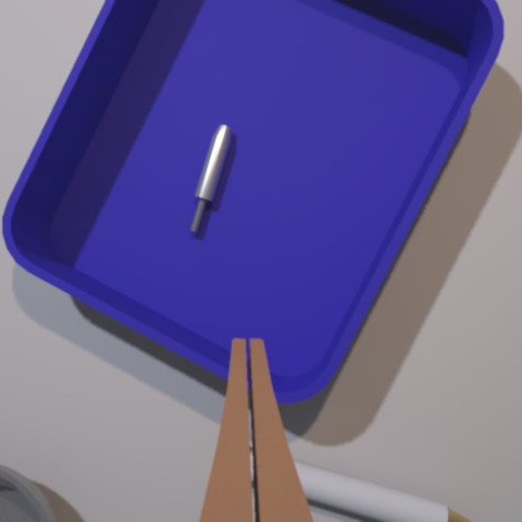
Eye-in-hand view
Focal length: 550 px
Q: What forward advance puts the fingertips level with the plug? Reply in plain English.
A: That'd be 0.177 meters.
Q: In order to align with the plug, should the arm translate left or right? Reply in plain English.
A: I'd say left.
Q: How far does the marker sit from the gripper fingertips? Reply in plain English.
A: 0.186 meters.
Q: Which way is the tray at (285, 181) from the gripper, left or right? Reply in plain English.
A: Right.
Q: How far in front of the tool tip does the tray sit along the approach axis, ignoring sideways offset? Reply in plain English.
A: Estimated 0.179 meters.
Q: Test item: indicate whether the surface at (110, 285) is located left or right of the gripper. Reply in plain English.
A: For the surface at (110, 285), it's left.
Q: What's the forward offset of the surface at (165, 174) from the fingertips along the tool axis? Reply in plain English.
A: Around 0.190 meters forward.
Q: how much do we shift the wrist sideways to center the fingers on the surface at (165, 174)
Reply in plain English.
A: Best guess: 0.039 meters to the left.
